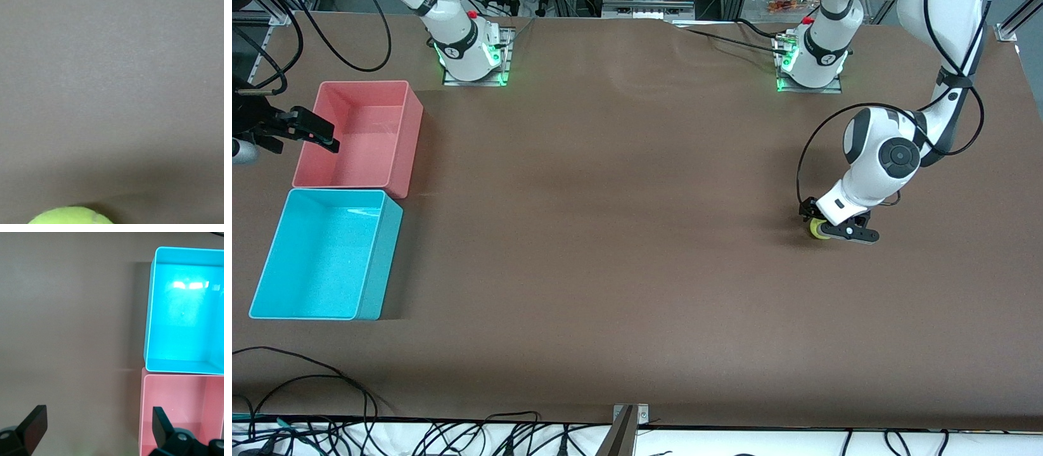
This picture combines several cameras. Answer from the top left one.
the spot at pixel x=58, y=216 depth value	17.4 centimetres
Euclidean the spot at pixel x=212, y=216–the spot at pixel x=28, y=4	16.7 centimetres
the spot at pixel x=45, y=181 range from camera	21.0 centimetres
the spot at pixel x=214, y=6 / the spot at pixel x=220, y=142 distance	7.8 centimetres
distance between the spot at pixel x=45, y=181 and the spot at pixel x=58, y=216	4.0 centimetres
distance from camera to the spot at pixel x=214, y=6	20.3 centimetres
